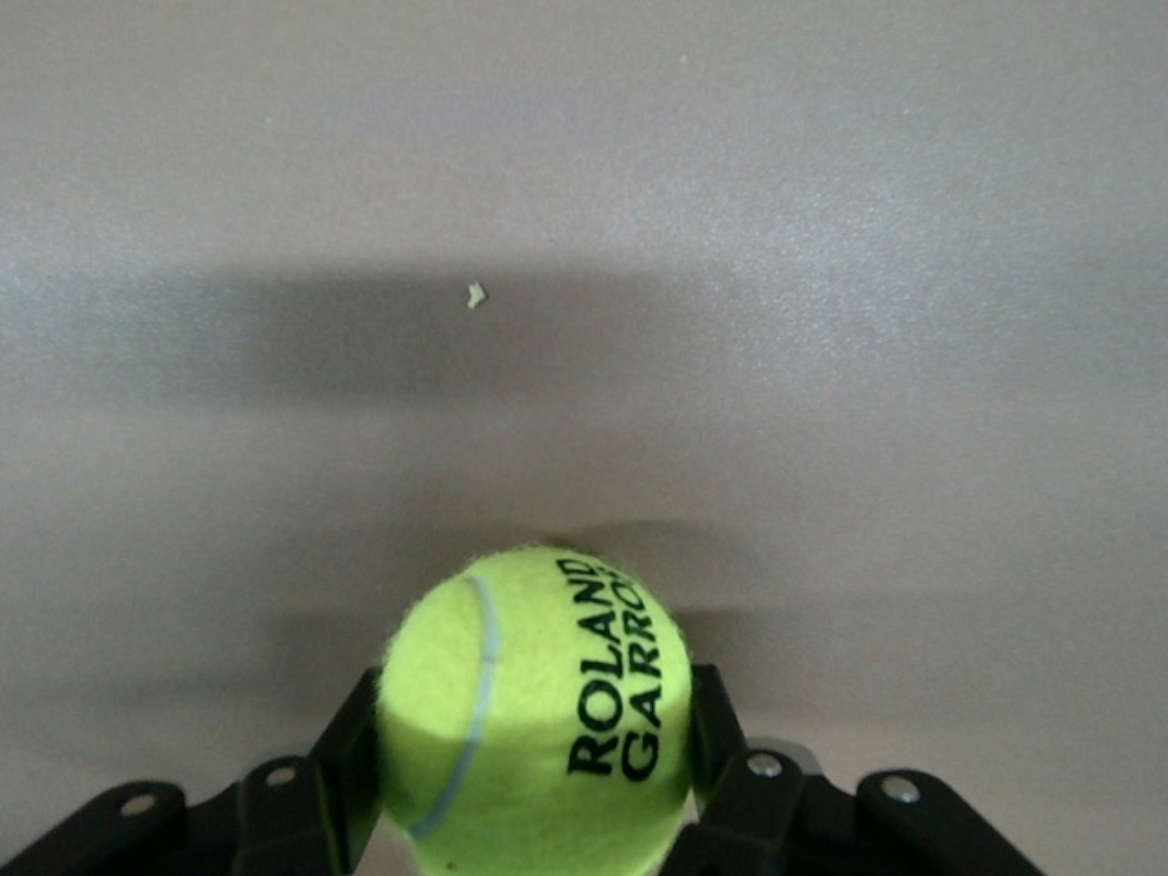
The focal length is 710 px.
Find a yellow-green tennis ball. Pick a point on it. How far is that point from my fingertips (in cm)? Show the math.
Where the fingertips would meet: pixel (541, 698), depth ≈ 16.4 cm
Yellow-green tennis ball: pixel (533, 688), depth ≈ 12.0 cm
Forward = object depth - fingertip depth = 12.0 - 16.4 = -4.4 cm
Right of the fingertips ≈ 0.2 cm
Down from the fingertips ≈ -1.8 cm
Distance = √(forward² + right² + down²) = √((-4.4)² + 0.2² + (-1.8)²) = 4.8 cm
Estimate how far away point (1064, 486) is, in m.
0.16
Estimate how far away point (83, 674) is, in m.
0.18
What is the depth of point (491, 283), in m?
0.16
